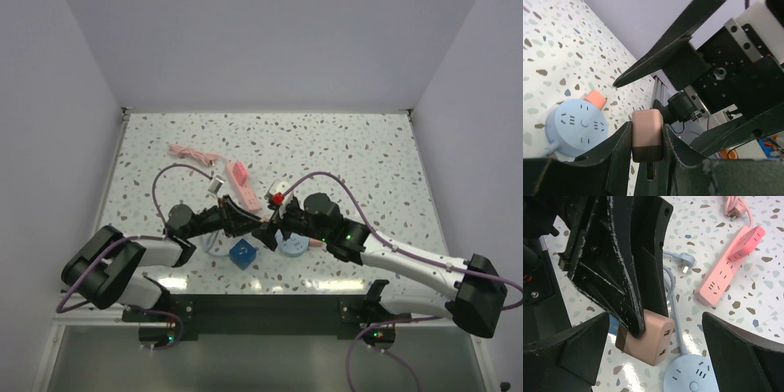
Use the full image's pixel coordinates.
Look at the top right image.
Set the gripper width for the small salmon block @ (595, 99): how wide is it?
Answer: That'd be about 4cm.
closer to camera: the small salmon block @ (595, 99) or the metal prong @ (650, 169)?
Answer: That's the metal prong.
